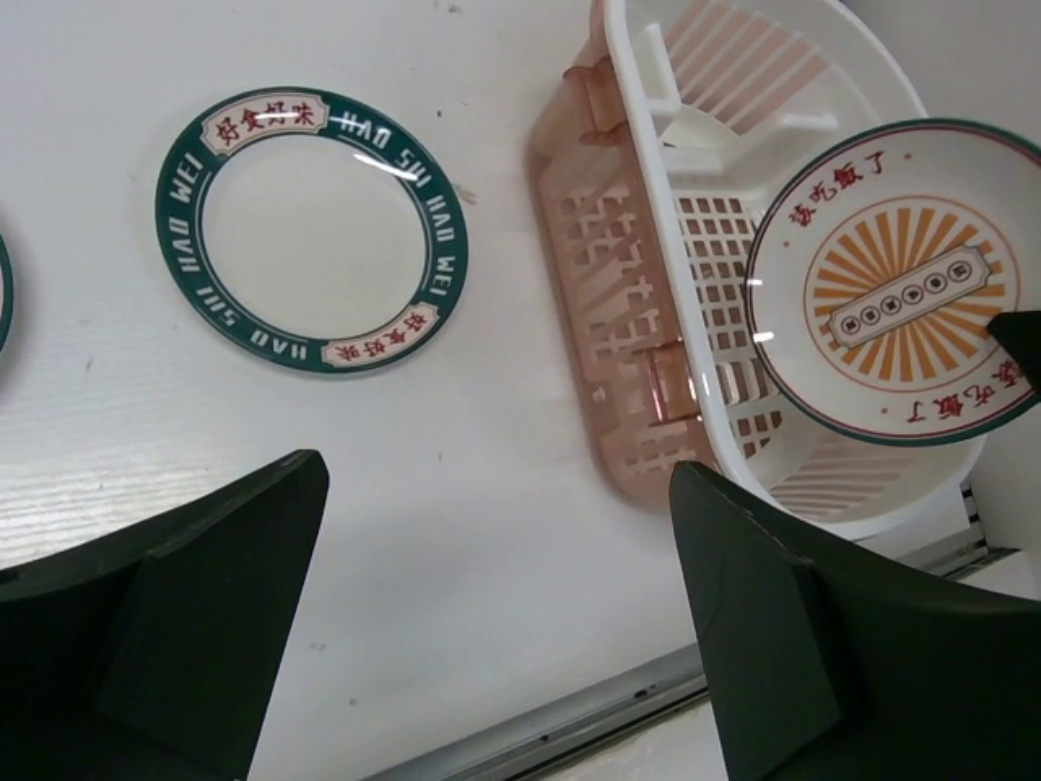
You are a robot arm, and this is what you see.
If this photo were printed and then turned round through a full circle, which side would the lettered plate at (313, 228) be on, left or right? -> left
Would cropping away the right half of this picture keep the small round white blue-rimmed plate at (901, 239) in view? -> no
